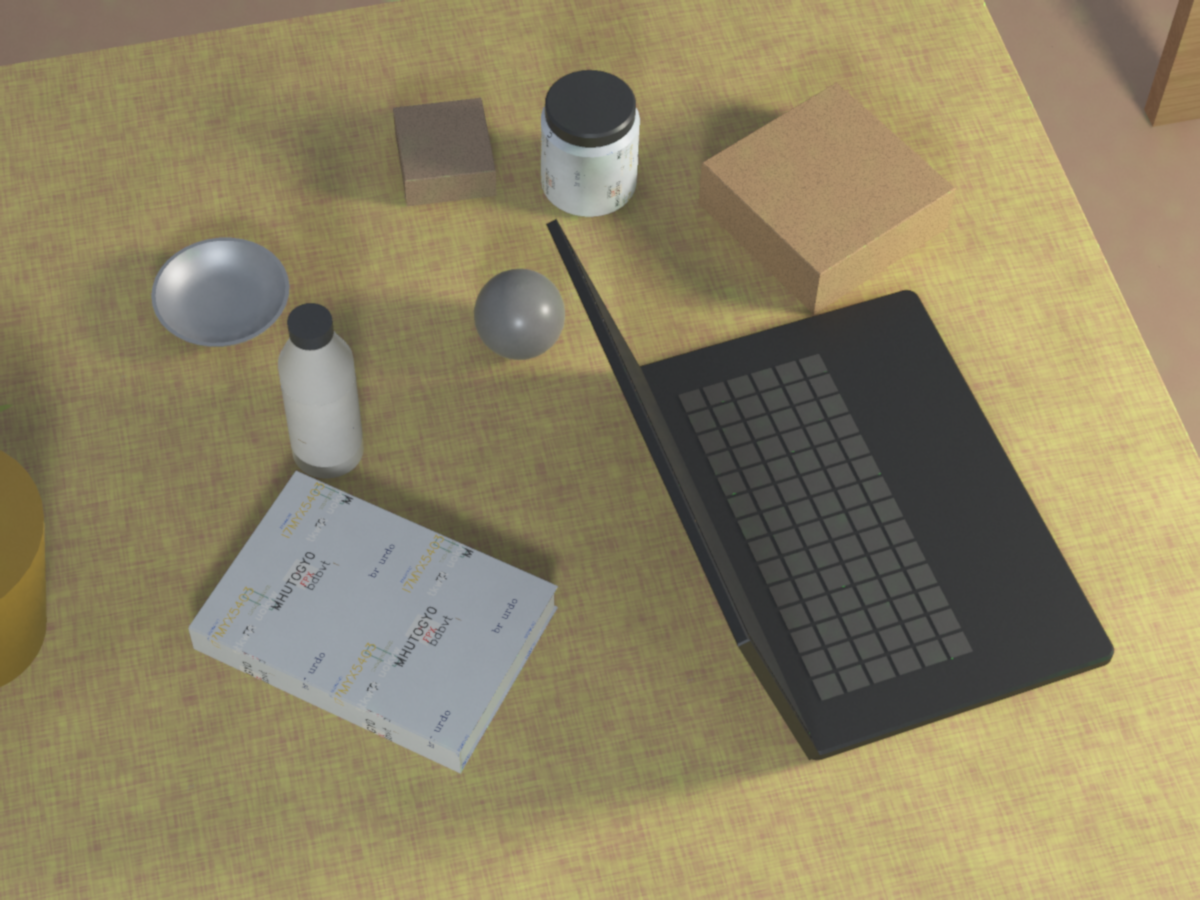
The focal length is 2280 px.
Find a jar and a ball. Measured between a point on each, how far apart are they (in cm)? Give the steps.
Jar: at (589, 143), depth ≈ 168.7 cm
Ball: at (519, 314), depth ≈ 163.1 cm
Offset in the image plane ≈ 13.9 cm
Depth offset = 168.7 - 163.1 = 5.6 cm
Total distance = √(offset in the image plane² + depth offset²) = √(13.9² + 5.6²) = 15.0 cm
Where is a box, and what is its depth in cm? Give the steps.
Pixel: (444, 151)
Edge pixels: (399, 157), (490, 146)
Span in pixels = √((490 - 399)² + (157 - 146)²) = 92 px
Actual span ≈ 7.1 cm
Depth = focal length · actual span / span in pixels = 2280 · 7.1 / 92 = 176.0 cm
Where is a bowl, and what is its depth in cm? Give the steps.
Pixel: (220, 292)
Edge pixels: (152, 292), (288, 292)
Span in pixels = 288 - 152 = 136 px
Actual span ≈ 10.0 cm
Depth = focal length · actual span / span in pixels = 2280 · 10.0 / 136 = 167.6 cm
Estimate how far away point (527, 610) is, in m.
1.532
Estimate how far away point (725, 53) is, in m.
1.858
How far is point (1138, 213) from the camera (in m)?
2.900
